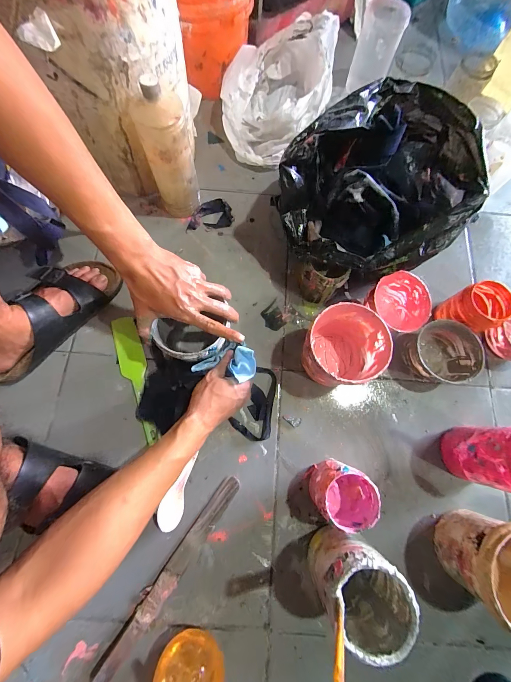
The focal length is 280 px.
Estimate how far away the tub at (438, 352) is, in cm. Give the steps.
Opposite edges: (401, 350), (484, 350)
Real size ≈ 15.3 cm
Size in the image = 484 − 401 = 83 px
Distance from the camera = focal length × real size ÷ size in the image = 280 × 15.3 ÷ 83 = 51.6 cm
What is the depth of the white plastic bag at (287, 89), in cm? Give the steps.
Opposite edges: (278, 31), (277, 166)
Real size ≈ 31.2 cm
Size in the image = √((278 − 277)² + (166 − 31)²) = 135 px
Distance from the camera = focal length × real size ÷ size in the image = 280 × 31.2 ÷ 135 = 64.7 cm
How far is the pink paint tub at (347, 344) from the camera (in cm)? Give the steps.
Opposite edges: (303, 344), (393, 344)
Real size ≈ 15.6 cm
Size in the image = 393 − 303 = 90 px
Distance from the camera = focal length × real size ÷ size in the image = 280 × 15.6 ÷ 90 = 48.5 cm
